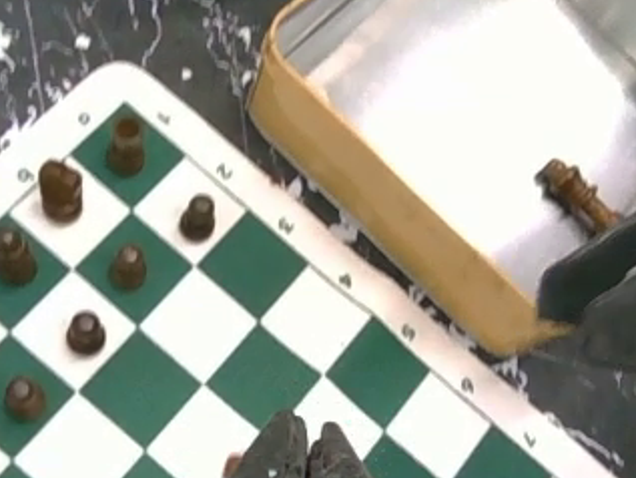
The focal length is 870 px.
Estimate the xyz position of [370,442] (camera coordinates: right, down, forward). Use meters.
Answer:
(0.023, 0.089, 0.372)

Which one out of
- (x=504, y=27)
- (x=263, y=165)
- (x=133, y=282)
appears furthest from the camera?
(x=504, y=27)

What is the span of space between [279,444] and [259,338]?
0.253 m

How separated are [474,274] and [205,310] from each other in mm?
116

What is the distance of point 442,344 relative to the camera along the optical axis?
15.60 inches

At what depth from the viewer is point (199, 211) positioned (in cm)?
36.6

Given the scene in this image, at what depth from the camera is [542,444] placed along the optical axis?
39.1cm

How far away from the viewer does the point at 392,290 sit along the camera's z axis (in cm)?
39.8

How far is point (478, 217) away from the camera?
42.0 centimetres

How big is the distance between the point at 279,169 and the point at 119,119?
80 mm

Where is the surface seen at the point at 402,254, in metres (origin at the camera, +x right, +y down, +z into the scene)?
(0.038, 0.007, 0.397)

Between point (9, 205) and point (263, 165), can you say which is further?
point (263, 165)

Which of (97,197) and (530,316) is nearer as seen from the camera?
(530,316)

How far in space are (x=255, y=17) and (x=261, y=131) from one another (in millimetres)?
61

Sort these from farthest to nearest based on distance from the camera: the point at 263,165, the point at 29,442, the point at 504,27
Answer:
the point at 504,27 > the point at 263,165 > the point at 29,442

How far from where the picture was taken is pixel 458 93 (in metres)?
0.443

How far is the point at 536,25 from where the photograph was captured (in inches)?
18.46

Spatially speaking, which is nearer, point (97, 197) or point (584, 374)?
point (97, 197)

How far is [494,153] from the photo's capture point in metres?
0.435

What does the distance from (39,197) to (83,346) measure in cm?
7.1

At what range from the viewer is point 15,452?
0.337m

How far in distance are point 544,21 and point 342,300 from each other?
0.196m

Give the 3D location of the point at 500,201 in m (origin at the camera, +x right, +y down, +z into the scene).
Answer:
(0.089, -0.017, 0.426)
